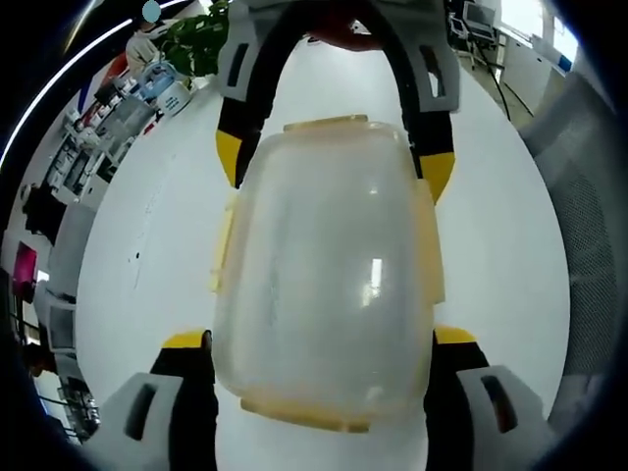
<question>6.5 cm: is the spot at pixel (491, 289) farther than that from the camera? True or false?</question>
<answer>True</answer>
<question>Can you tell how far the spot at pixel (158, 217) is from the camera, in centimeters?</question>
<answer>26.1</answer>
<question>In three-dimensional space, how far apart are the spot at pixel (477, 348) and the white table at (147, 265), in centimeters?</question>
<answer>36.7</answer>
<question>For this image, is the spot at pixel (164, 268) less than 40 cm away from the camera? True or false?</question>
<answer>True</answer>
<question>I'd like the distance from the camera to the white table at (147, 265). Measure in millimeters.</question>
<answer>230</answer>
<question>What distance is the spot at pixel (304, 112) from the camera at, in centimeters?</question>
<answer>26.0</answer>
